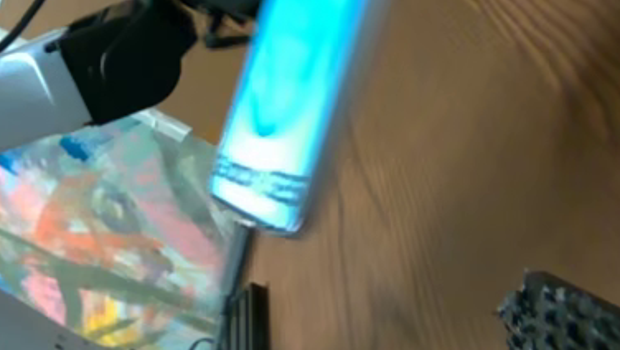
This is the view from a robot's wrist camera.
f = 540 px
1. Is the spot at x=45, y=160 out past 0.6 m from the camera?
yes
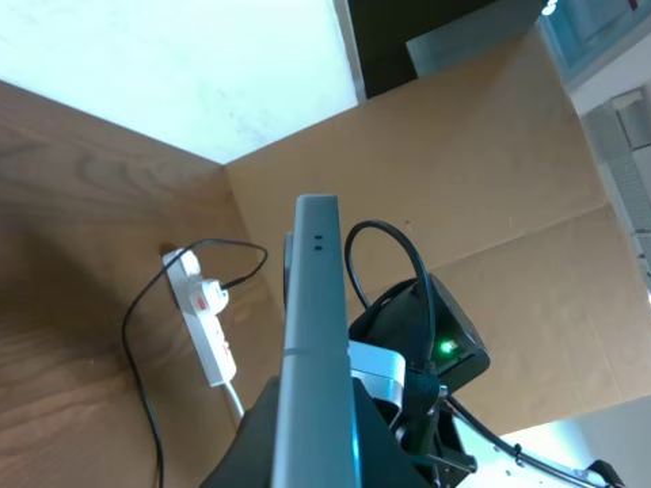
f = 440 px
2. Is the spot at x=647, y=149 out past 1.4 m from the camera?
yes
